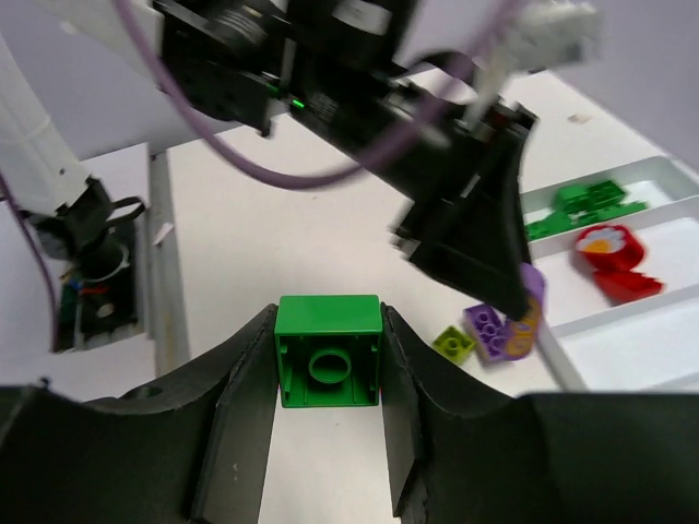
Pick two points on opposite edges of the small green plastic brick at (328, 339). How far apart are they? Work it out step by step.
Physical size ≈ 3.6 cm
Opposite edges: (328, 296), (328, 406)
Size in the image = 406 − 296 = 110 px
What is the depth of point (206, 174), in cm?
70.5
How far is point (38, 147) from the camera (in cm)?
40.6
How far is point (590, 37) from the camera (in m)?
0.19
